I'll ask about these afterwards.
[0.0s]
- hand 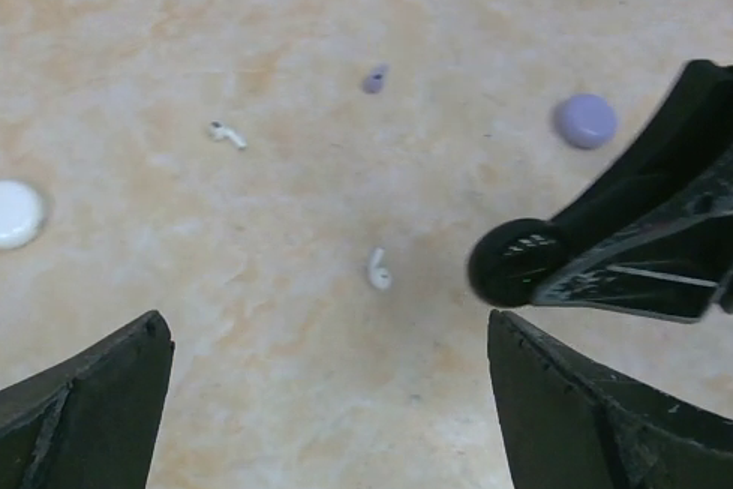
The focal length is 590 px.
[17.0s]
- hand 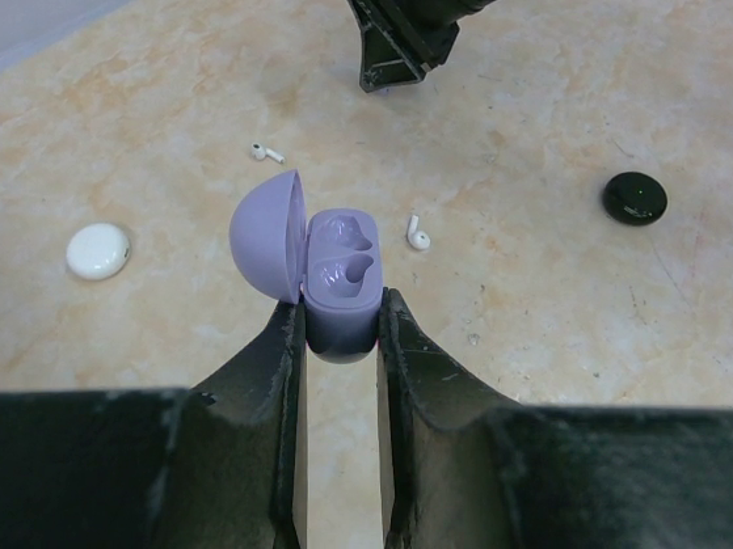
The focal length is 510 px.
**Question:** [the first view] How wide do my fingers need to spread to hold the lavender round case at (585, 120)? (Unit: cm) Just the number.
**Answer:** 5.2

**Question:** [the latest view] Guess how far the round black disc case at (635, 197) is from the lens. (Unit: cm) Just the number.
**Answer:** 41.7

